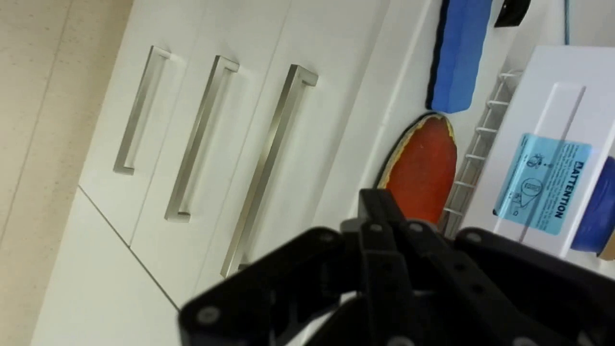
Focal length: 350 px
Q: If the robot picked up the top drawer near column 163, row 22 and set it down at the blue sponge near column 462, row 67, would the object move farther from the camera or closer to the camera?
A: closer
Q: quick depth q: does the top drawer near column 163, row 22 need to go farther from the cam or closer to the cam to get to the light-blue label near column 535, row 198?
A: closer
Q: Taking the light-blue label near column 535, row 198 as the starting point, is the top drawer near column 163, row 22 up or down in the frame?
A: up
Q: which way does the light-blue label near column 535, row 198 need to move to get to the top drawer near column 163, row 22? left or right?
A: left
